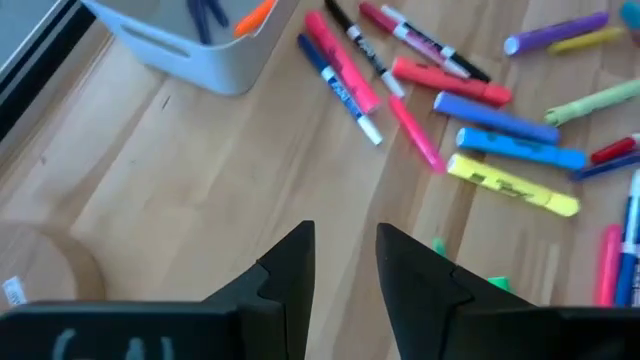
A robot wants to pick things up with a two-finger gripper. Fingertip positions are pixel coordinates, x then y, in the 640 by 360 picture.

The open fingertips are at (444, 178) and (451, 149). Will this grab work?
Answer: No

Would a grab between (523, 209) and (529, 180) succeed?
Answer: Yes

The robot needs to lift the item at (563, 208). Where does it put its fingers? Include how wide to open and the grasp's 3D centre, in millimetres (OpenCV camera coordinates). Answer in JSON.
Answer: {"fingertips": [[504, 206], [511, 170]], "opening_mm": 38, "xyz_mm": [173, 4, 300]}

